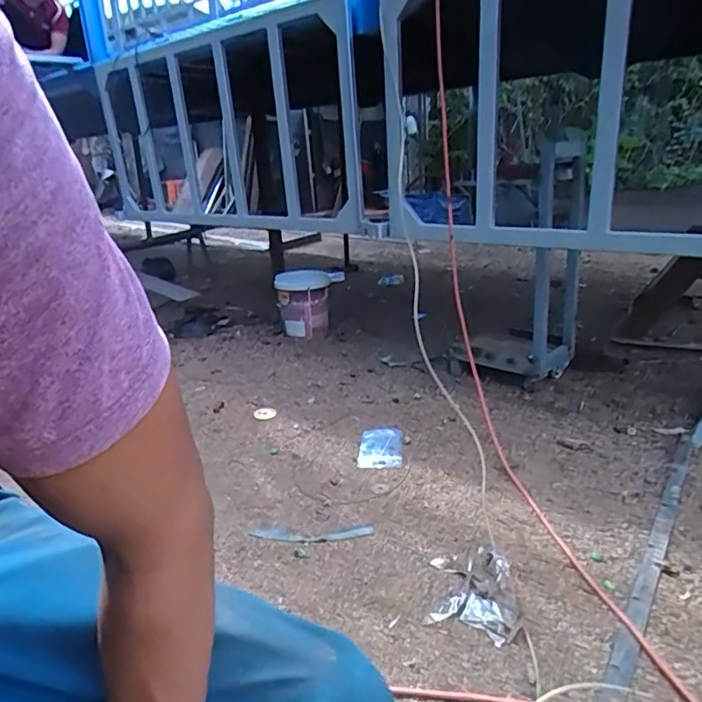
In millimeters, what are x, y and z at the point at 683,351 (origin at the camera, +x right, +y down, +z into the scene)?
(1383, 2, 2248)

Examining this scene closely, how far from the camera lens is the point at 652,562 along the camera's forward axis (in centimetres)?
126.1

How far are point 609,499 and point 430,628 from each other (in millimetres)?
686

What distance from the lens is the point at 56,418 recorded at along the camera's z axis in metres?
0.243

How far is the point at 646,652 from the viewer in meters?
1.052

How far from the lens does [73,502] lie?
0.925ft

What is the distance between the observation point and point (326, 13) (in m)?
2.278

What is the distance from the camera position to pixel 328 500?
1.590 metres

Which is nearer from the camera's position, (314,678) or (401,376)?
(314,678)

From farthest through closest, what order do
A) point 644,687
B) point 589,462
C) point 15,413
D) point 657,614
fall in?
point 589,462 > point 657,614 > point 644,687 > point 15,413

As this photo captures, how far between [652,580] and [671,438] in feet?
2.362

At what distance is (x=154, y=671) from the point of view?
33.0cm

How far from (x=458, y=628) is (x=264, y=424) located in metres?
1.123

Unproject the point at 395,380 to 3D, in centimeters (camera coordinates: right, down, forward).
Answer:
(19.1, 12.4, 231.9)

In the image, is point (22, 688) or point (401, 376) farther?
point (401, 376)

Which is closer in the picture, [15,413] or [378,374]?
[15,413]

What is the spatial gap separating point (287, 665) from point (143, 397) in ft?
0.992

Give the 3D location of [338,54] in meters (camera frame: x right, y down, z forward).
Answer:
(-0.050, -1.238, 2.260)

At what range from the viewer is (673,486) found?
1.536m

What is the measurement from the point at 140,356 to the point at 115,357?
1.3cm

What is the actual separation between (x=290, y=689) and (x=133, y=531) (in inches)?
9.42

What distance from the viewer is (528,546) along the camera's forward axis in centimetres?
135.4

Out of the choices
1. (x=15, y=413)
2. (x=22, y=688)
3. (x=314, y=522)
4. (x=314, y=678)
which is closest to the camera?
(x=15, y=413)
